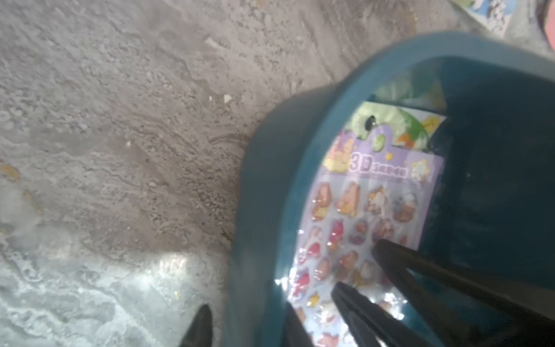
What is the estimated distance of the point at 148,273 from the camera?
0.361 ft

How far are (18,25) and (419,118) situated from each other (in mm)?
173

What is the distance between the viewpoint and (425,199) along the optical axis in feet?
0.515

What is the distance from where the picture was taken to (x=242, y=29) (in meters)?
0.106

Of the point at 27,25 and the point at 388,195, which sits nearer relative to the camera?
the point at 27,25

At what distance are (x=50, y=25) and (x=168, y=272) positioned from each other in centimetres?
10.3

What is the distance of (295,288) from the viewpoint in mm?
130

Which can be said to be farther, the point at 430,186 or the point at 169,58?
the point at 430,186

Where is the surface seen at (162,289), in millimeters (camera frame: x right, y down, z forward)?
(-56, 53, 115)

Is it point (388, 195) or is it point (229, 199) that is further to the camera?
point (388, 195)

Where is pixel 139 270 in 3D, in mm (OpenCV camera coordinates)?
(-64, 42, 108)

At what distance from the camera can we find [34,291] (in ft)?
0.296

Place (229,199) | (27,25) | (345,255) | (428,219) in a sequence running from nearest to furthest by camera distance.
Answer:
1. (27,25)
2. (229,199)
3. (345,255)
4. (428,219)

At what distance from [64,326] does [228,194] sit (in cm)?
9.0

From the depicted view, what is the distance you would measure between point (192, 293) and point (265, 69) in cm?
10.9

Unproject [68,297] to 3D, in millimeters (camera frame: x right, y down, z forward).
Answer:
(-90, 50, 97)

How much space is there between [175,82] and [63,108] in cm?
4.2

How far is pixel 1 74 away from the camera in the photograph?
0.239 feet

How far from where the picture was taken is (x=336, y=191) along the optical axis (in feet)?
0.426

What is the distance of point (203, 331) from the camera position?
7.6 centimetres

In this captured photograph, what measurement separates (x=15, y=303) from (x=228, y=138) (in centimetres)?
10.8

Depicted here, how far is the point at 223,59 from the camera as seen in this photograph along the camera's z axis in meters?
0.105

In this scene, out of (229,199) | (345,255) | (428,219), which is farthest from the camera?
(428,219)
